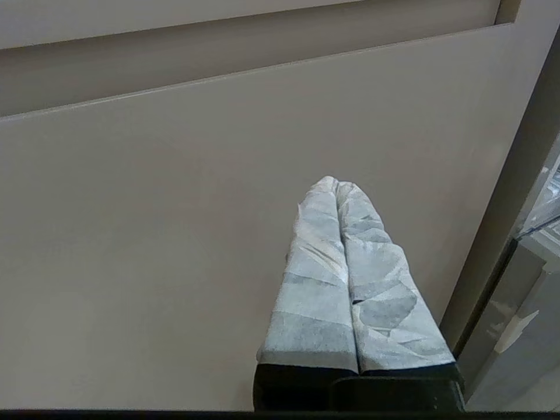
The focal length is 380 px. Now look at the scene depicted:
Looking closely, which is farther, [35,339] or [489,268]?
[489,268]

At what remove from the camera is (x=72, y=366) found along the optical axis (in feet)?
1.052

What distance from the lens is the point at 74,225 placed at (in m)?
0.256

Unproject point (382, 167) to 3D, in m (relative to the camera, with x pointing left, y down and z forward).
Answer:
(-0.104, -0.042, 0.381)

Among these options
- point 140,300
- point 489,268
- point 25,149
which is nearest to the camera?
point 25,149

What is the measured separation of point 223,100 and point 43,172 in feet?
0.378

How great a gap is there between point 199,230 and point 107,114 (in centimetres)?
11.3

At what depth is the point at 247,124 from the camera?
0.277 m

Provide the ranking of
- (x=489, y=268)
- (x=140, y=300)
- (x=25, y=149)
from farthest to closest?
(x=489, y=268)
(x=140, y=300)
(x=25, y=149)

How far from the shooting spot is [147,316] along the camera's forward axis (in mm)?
333

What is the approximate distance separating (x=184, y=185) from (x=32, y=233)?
0.096 m

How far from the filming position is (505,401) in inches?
28.26

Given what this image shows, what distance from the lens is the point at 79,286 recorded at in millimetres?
283

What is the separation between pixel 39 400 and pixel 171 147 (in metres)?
0.244

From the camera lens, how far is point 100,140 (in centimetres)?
23.6

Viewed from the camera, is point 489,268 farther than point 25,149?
Yes

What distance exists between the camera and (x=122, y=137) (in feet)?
0.789

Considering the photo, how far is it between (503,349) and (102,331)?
64.1 centimetres

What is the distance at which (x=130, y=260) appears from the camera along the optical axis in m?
0.292

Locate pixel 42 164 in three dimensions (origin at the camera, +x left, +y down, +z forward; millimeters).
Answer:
(135, -26, 227)

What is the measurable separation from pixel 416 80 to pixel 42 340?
36.5 centimetres

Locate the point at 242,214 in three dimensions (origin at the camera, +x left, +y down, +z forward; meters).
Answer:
(0.030, 0.004, 0.321)
